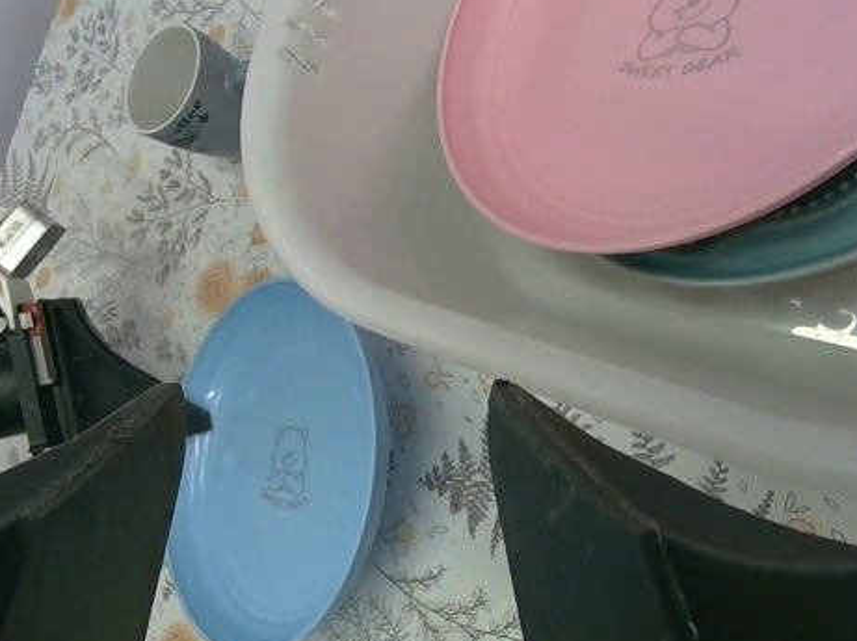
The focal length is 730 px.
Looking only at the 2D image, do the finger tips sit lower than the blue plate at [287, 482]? No.
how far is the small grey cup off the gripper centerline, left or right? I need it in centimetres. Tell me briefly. 9.4 centimeters to the left, approximately.
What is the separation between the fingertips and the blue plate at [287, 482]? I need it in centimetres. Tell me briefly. Distance is 27.6 centimeters.
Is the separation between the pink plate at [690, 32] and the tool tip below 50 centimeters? yes
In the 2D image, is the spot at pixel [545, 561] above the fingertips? No.
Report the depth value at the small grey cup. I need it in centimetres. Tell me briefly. Around 42.8 centimeters.
